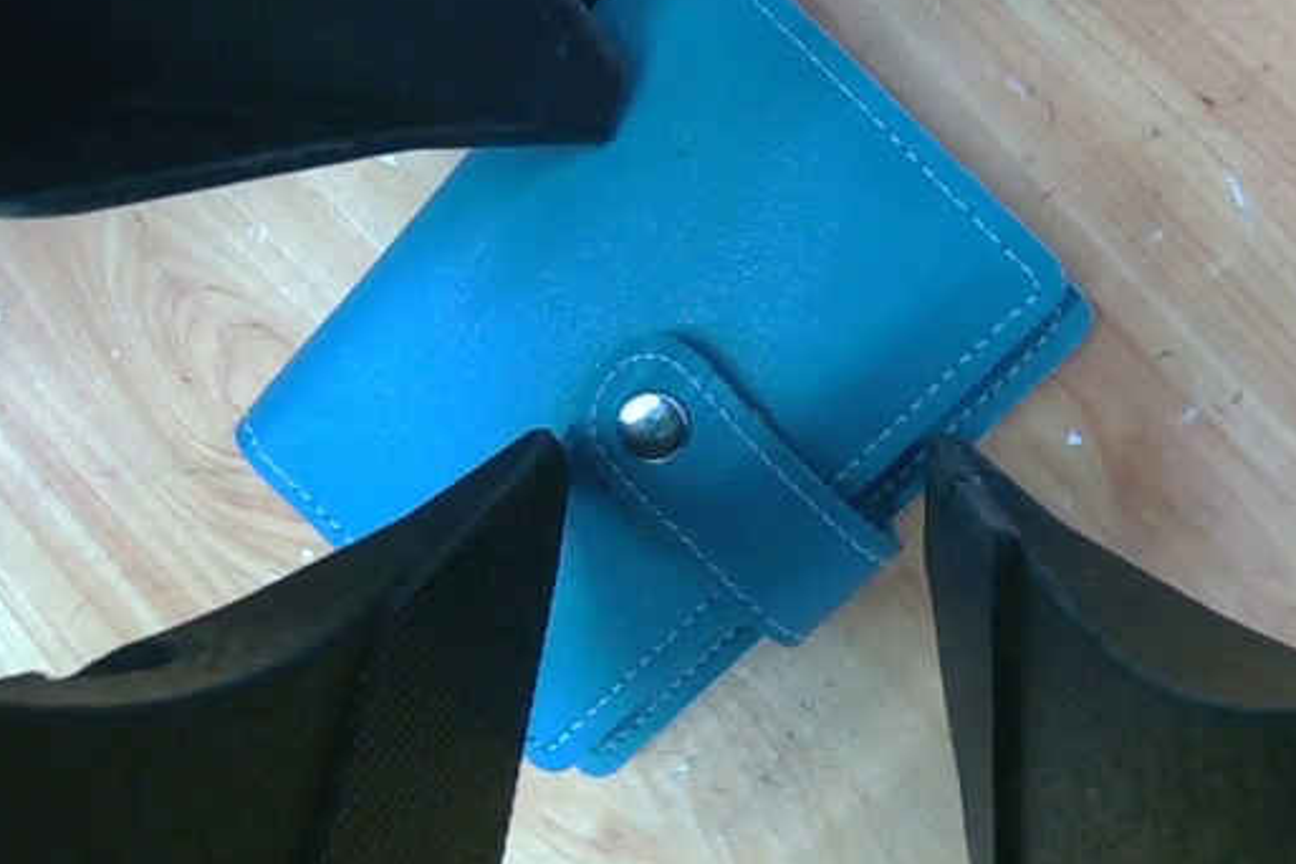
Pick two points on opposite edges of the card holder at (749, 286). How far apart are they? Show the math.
Actual span ≈ 8.1 cm
Opposite edges: (450, 176), (868, 579)
Apparent span = √((868 - 450)² + (579 - 176)²) = 581 px
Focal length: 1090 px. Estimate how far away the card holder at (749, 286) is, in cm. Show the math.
Depth = focal length · actual span / apparent span = 1090 · 8.1 / 581 = 15.2 cm
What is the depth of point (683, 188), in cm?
14.7
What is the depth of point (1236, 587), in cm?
15.3
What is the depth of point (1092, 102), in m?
0.151
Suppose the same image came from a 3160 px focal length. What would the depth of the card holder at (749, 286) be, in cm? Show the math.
Depth = focal length · actual span / apparent span = 3160 · 8.1 / 581 = 44.1 cm
